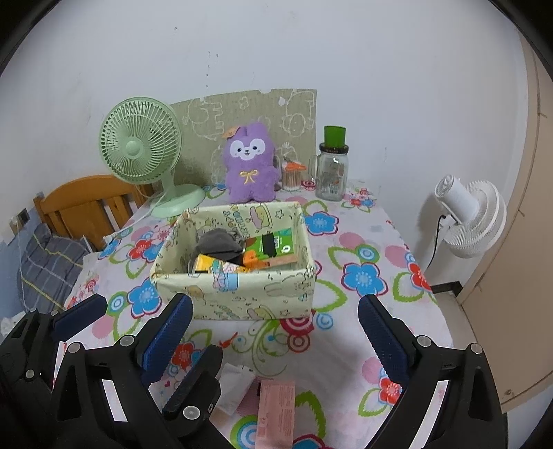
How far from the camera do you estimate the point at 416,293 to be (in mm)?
288

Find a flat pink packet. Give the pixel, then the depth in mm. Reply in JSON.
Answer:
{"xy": [277, 411], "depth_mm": 172}

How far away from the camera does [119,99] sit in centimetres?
44.9

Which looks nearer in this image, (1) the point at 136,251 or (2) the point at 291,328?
(2) the point at 291,328

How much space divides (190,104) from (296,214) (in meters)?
0.479

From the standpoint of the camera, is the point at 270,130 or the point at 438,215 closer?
the point at 270,130

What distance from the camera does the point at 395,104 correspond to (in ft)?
1.547

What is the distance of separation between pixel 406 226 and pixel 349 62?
0.631 m

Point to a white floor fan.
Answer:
(470, 218)

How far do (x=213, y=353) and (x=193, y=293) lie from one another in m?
0.144

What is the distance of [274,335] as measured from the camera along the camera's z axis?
26.0 cm

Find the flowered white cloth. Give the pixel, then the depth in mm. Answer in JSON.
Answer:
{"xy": [346, 345], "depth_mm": 238}

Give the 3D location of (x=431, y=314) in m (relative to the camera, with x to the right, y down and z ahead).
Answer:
(0.245, 0.122, 0.251)

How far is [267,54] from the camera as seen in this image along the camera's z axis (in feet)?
1.356

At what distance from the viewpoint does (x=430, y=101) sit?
438 mm

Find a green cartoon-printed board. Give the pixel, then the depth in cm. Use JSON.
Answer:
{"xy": [249, 107], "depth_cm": 51.3}

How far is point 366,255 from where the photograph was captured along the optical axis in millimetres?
368

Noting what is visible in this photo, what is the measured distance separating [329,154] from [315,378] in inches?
17.59

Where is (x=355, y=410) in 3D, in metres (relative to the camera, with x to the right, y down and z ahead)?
(0.091, 0.197, 0.167)

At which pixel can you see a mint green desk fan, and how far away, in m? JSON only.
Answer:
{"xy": [142, 145], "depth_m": 0.357}

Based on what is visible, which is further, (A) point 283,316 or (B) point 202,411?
(A) point 283,316

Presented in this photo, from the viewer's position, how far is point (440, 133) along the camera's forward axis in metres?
0.499

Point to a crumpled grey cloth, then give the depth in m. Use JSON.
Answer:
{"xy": [219, 244], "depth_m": 0.301}
